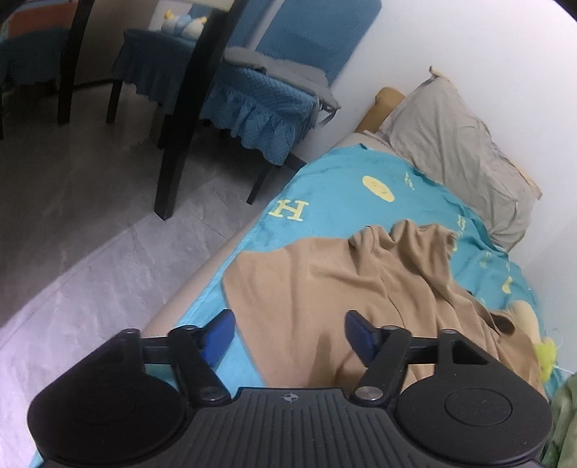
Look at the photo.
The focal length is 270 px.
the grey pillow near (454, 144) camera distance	0.70 meters
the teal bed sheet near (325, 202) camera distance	0.34 meters
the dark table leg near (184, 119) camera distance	0.53 meters
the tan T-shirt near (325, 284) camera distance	0.22 meters
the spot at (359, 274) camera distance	0.24 meters
